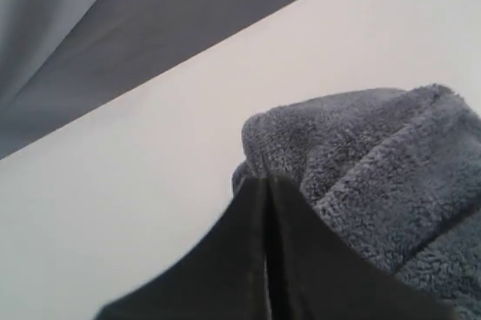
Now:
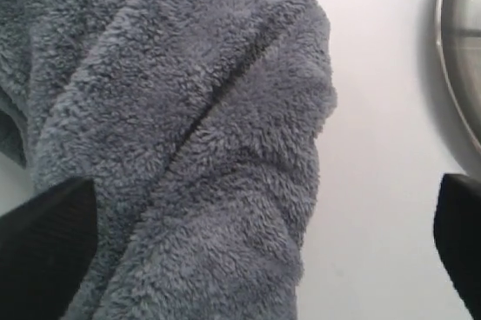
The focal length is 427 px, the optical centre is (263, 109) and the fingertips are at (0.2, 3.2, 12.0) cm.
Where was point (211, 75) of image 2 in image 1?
[442, 207]
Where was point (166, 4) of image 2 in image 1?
[411, 147]
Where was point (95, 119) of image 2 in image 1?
[343, 220]
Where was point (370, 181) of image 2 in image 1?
out of view
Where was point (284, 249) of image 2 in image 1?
out of view
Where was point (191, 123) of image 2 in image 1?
[419, 244]
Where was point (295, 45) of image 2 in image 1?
out of view
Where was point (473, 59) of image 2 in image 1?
out of view
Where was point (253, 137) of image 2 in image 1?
[477, 269]
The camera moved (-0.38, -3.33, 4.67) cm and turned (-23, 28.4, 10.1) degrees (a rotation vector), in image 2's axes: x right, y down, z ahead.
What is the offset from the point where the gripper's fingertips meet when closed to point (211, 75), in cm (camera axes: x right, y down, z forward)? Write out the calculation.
Same point in image 1: (442, 207)
Lens distortion: small
With the camera's turn undone = (442, 207) rotated by (23, -28.4, -10.1) degrees = (217, 17)
Disparity in y = 17 − 75 = -58 px
Pixels from centre = 17 − 109 = -92 px
Depth = (focal length × move down − pixels from centre × move ahead) ÷ disparity = (427 × (-3.33) − (-92) × 4.67) ÷ (-58) = (-1421.91 − (-429.64)) ÷ (-58) = -992.27 ÷ (-58) = 17.1 cm
Right of the camera = (x − centre x) × depth ÷ focal length = (211 − 263) × 17.1 ÷ 427 = -2.1 cm
Down from the camera = (y − centre y) × depth ÷ focal length = (75 − 109) × 17.1 ÷ 427 = -1.4 cm
Offset = (right, down, depth) − fingertips = (-2.1, -1.4, 17.1) − (0.2, 3.2, 12.0) = (-2.3, -4.6, 5.1) cm
Between the fingers? no
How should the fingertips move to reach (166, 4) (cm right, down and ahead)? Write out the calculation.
Same point in image 1: (411, 147)
Lens distortion: small
With the camera's turn undone = (411, 147) rotated by (23, -28.4, -10.1) degrees = (182, -38)
Disparity in y = -38 − 4 = -42 px
Pixels from centre = -38 − 109 = -147 px
Depth = (focal length × move down − pixels from centre × move ahead) ÷ disparity = (427 × (-3.33) − (-147) × 4.67) ÷ (-42) = (-1421.91 − (-686.49)) ÷ (-42) = -735.42 ÷ (-42) = 17.5 cm
Right of the camera = (x − centre x) × depth ÷ focal length = (166 − 263) × 17.5 ÷ 427 = -4.0 cm
Down from the camera = (y − centre y) × depth ÷ focal length = (4 − 109) × 17.5 ÷ 427 = -4.3 cm
Offset = (right, down, depth) − fingertips = (-4.0, -4.3, 17.5) − (0.2, 3.2, 12.0) = (-4.2, -7.5, 5.5) cm
Between the fingers? no
